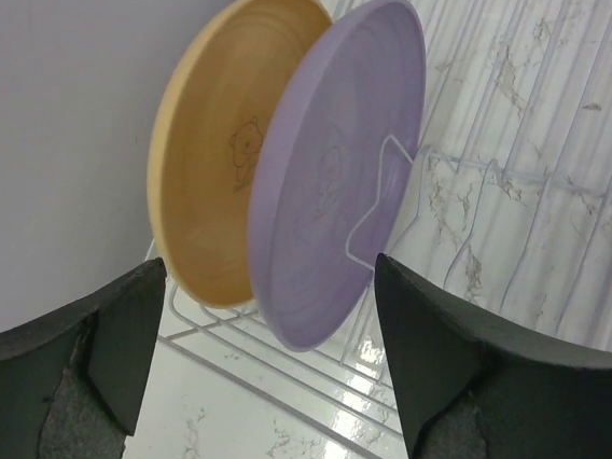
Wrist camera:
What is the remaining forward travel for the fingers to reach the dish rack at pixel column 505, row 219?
0.113 metres
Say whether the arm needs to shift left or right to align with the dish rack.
right
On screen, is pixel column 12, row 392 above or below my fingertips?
below
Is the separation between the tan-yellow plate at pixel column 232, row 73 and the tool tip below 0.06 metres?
no
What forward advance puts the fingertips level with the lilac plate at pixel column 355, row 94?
0.108 metres
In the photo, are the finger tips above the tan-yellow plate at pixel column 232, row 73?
no
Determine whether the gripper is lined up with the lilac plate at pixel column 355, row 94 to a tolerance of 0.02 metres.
no
